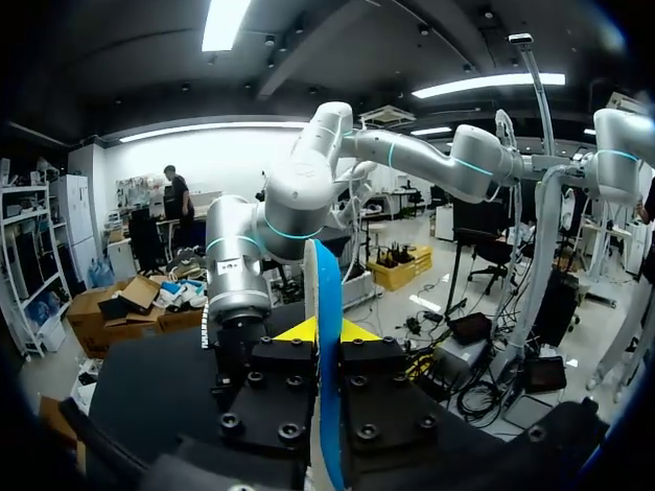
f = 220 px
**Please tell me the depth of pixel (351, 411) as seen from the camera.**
About 0.06m

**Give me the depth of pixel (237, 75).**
About 2.88m

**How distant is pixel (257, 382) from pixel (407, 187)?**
About 6.99m

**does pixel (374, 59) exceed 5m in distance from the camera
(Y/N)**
N

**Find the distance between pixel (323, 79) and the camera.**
About 3.64m

